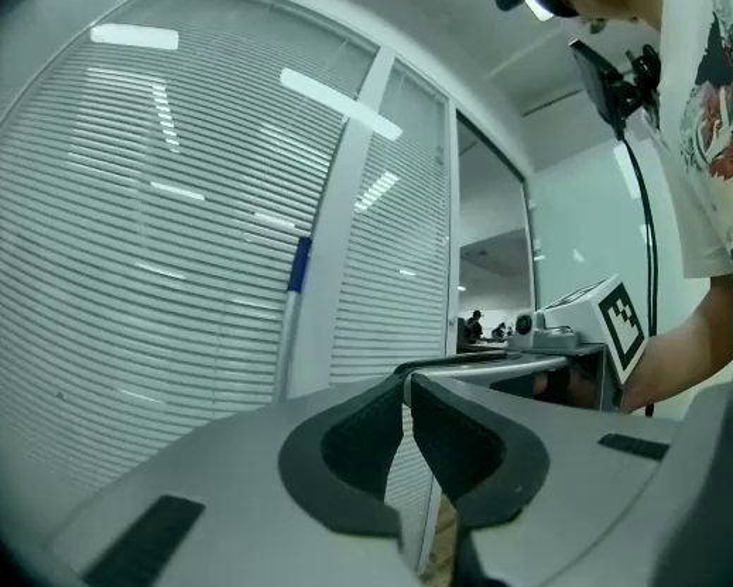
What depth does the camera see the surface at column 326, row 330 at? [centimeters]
Roughly 56.1 cm from the viewpoint.
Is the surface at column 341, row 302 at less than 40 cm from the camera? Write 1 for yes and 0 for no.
0
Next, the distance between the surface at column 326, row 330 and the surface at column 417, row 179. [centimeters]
About 65.1 cm apart.
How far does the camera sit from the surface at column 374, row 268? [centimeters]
It's 64.9 cm away.
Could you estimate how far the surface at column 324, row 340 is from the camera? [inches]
21.9 in or so.
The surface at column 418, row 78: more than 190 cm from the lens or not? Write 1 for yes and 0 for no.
0
